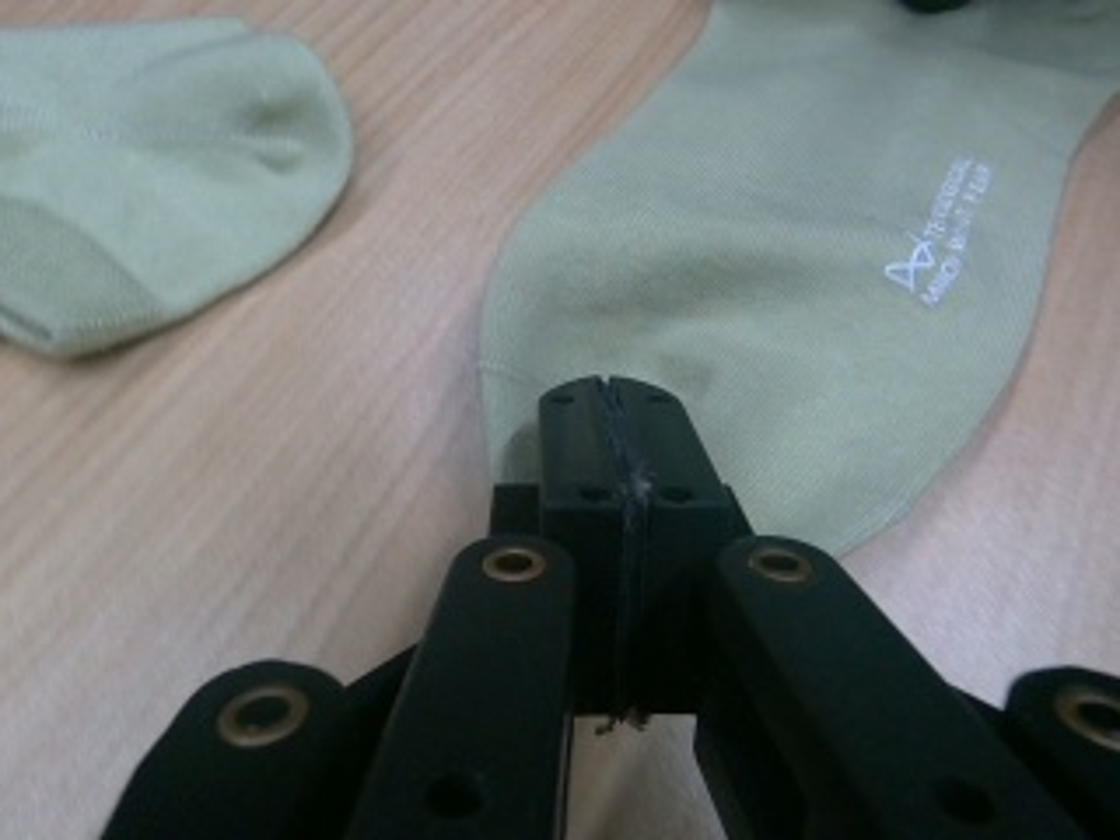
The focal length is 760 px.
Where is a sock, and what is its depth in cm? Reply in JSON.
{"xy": [775, 257], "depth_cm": 11.3}
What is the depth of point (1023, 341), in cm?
11.8
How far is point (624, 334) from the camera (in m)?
0.109
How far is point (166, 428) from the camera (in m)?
0.121
